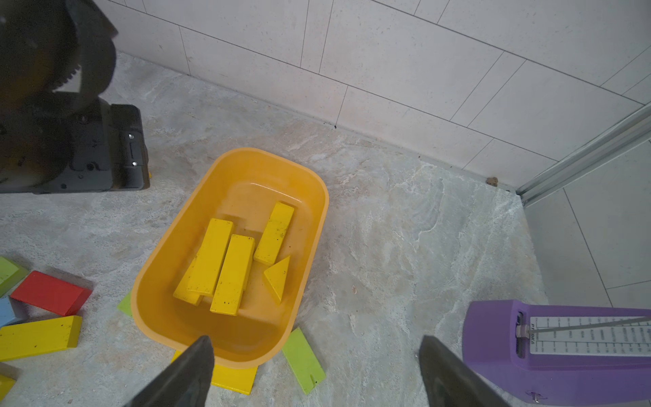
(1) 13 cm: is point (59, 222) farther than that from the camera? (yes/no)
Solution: Yes
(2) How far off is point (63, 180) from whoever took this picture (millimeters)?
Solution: Looks like 178 mm.
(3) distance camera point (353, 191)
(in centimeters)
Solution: Approximately 41.7 cm.
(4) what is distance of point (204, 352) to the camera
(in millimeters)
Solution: Point (204, 352) sits about 86 mm away.
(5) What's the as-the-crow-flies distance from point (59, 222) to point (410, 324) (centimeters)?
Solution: 49.8 cm or so.
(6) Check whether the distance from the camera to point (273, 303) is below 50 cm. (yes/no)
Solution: Yes
